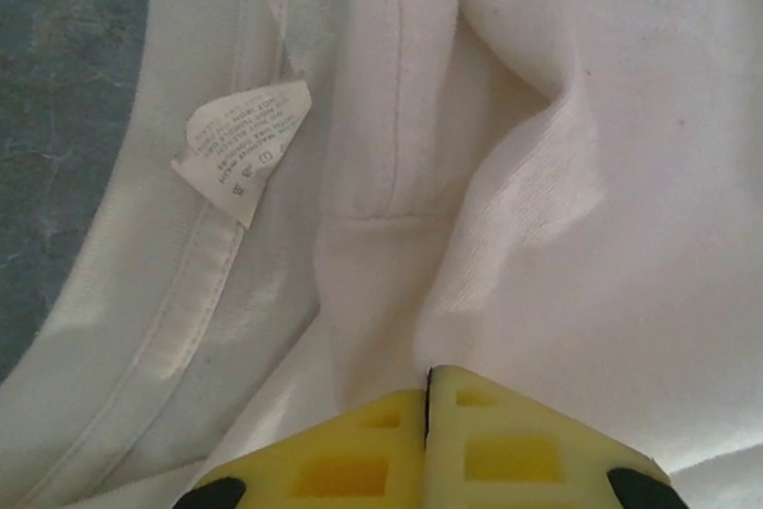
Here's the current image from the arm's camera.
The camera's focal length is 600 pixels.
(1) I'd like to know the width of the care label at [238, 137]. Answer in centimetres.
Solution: around 2.0 centimetres
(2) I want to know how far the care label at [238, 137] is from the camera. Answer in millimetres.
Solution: around 128 millimetres
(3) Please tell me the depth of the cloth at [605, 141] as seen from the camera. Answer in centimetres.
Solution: around 13.9 centimetres
